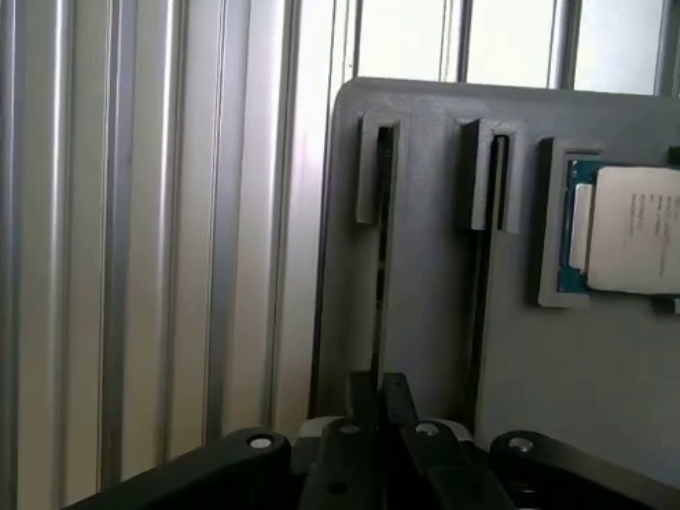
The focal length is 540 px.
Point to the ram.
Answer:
[383, 270]

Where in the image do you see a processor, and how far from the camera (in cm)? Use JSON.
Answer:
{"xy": [642, 227], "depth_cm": 18.0}

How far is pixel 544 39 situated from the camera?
0.633 feet

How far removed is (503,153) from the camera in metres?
0.169

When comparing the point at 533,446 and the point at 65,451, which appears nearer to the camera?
the point at 533,446

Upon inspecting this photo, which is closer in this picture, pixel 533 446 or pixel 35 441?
pixel 533 446

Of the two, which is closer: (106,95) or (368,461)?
(368,461)

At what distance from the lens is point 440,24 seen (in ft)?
0.628

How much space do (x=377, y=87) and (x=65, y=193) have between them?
12.1 cm

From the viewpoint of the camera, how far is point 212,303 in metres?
0.202

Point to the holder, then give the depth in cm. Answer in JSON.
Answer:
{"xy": [635, 380], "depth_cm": 20.1}

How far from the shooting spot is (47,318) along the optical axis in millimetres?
200

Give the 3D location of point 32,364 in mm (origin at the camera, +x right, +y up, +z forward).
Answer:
(-116, -41, 202)

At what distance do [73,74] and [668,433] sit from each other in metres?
0.256

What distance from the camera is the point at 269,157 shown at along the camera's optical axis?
19.6 cm

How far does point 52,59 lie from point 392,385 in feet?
0.539

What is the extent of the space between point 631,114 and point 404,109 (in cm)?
8.1

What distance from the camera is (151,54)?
19.1 cm

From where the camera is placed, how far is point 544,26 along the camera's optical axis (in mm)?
192

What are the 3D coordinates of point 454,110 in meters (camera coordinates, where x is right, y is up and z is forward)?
(0.040, 0.051, 0.188)
